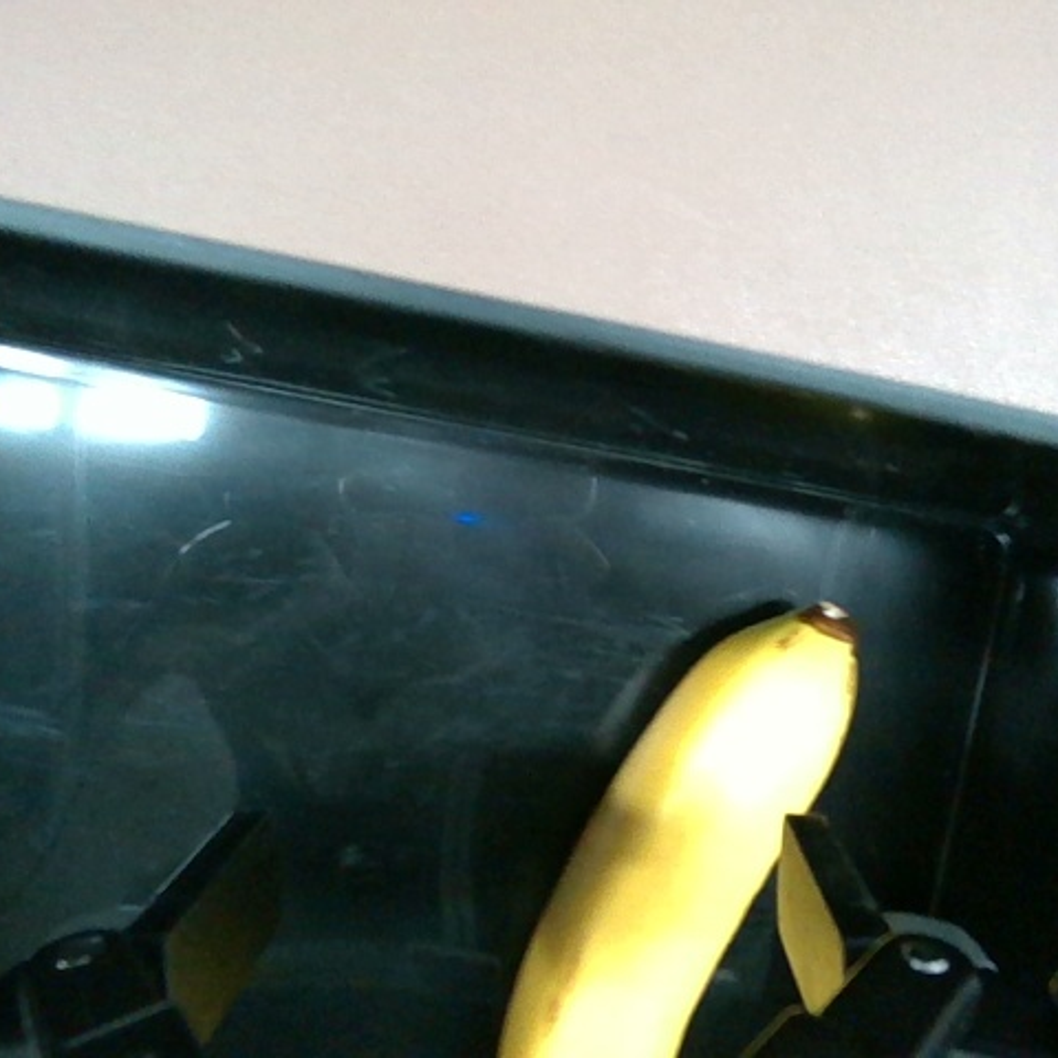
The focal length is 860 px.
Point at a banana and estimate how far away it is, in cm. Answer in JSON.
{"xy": [697, 849], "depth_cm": 17.4}
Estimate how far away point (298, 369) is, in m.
0.17
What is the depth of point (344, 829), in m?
0.20
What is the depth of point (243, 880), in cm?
13.5
